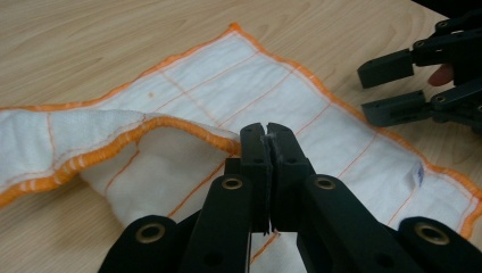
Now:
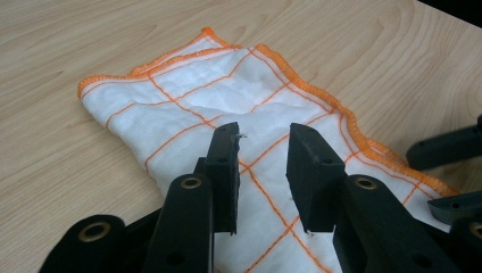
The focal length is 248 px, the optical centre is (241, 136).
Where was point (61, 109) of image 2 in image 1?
[103, 91]
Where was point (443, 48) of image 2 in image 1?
hidden
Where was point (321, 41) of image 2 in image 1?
[338, 41]
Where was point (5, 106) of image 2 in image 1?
[52, 86]
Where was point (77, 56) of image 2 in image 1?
[115, 44]
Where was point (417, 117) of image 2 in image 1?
hidden
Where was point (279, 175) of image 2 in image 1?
hidden
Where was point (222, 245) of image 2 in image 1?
hidden
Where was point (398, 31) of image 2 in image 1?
[409, 35]
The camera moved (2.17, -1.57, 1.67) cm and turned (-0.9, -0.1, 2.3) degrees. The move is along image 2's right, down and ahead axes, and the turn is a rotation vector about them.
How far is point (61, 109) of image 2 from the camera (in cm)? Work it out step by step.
Same point in image 1: (103, 91)
Lens distortion: small
With the camera's turn undone = (103, 91) rotated by (0.9, 0.1, -2.3) degrees = (101, 93)
Parallax in x = 101 - 61 = 40 px
Pixels from centre = 101 - 241 = -140 px
Depth = (focal length * move right - pixels from centre * move ahead) / parallax = (248 * 2.17 - (-140) * 1.67) / 40 = (538.16 - (-233.8)) / 40 = 771.96 / 40 = 19.3 cm
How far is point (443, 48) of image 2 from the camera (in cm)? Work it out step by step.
Same point in image 1: hidden, so can't triangulate
Depth by eye: about 26.8 cm
